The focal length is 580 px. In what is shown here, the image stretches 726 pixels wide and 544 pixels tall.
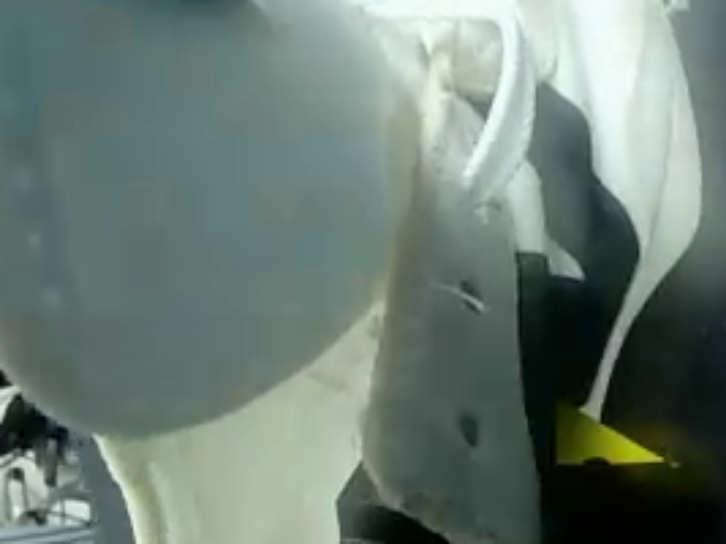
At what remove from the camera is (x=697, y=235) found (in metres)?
0.15

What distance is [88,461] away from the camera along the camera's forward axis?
29.5 cm

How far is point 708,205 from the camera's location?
14.9 cm

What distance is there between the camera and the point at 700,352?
0.14 m

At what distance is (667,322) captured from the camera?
0.15 meters

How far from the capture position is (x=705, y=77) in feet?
0.51

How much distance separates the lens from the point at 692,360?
146 mm

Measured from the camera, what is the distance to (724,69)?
15.1 centimetres
